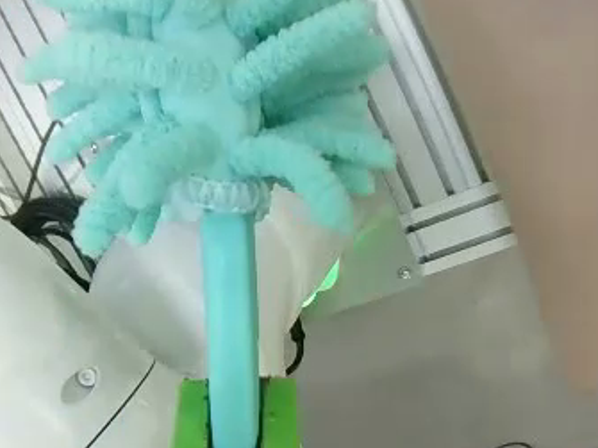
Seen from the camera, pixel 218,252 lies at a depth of 0.112 m.
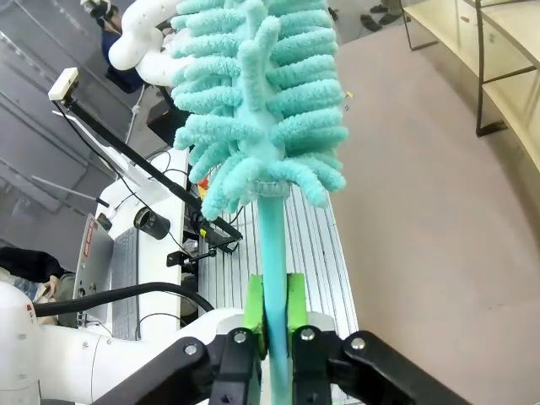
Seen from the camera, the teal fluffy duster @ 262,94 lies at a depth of 0.097 m.
